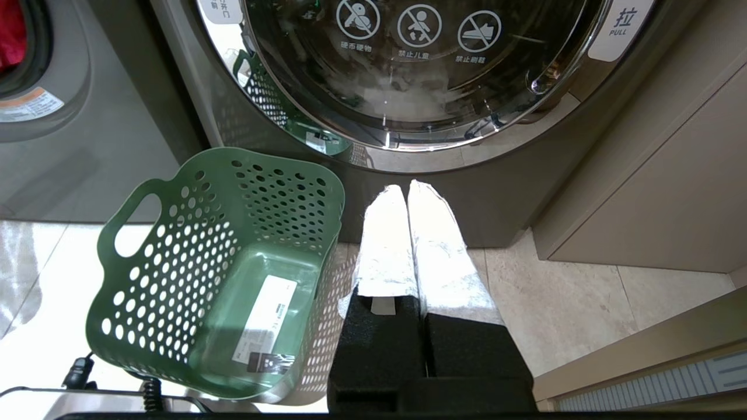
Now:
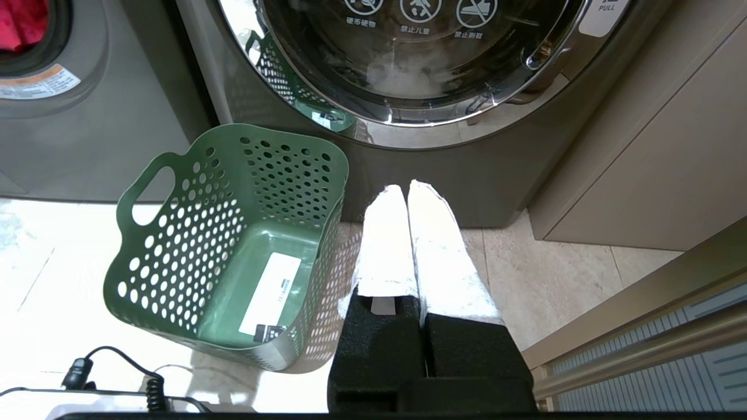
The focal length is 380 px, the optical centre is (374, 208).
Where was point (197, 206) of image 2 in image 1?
[186, 232]
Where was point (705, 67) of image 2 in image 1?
[723, 90]
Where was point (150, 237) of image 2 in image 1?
[136, 268]
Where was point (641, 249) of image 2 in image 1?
[649, 269]
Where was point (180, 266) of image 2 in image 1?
[168, 295]
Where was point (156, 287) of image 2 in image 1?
[143, 319]
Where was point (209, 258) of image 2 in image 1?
[200, 283]
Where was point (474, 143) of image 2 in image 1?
[478, 166]
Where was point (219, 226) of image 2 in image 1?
[211, 250]
